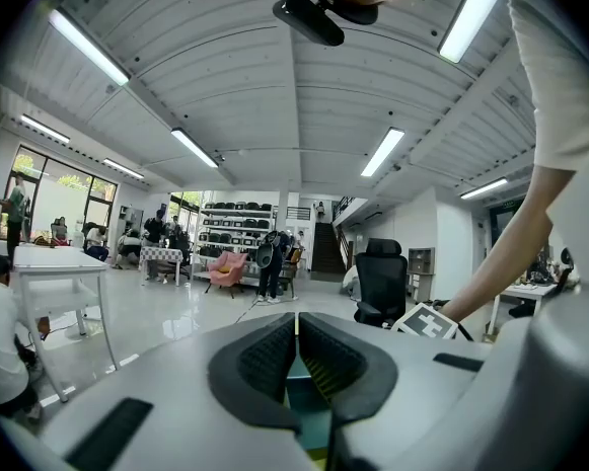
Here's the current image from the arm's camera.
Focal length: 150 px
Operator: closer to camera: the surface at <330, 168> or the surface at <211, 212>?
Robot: The surface at <330, 168>.
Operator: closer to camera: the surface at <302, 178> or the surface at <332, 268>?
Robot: The surface at <302, 178>.
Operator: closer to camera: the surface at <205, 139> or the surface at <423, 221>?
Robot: The surface at <205, 139>.
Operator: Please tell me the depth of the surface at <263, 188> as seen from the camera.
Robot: Roughly 384 cm.
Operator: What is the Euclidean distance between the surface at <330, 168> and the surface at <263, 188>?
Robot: Roughly 178 cm.
